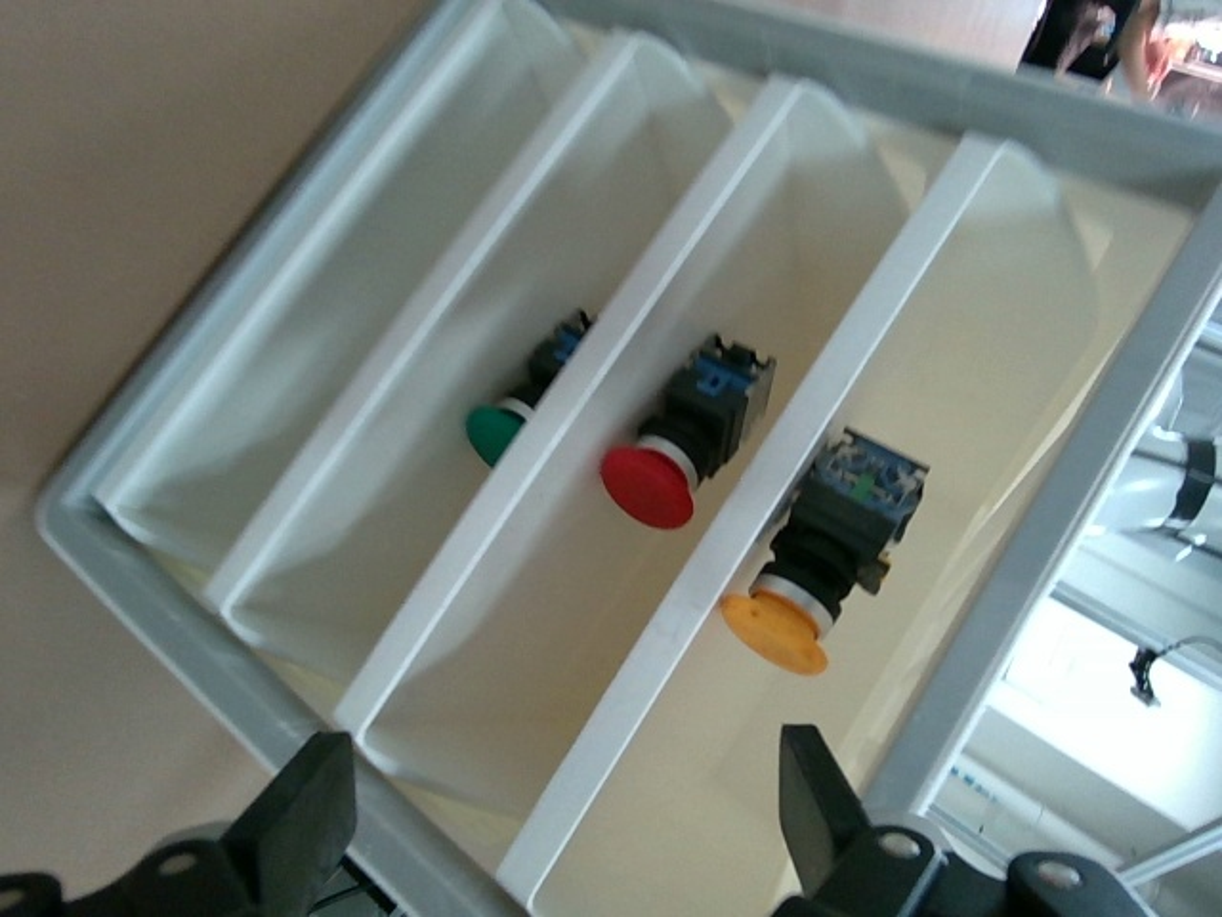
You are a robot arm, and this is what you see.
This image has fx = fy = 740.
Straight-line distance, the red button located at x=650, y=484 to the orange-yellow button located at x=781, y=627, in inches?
Best guess: 2.6 inches.
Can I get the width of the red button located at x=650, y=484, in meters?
Probably around 0.036 meters.
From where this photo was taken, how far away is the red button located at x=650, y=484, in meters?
Around 0.257 meters.
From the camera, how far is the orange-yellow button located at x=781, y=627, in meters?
0.221 meters from the camera.
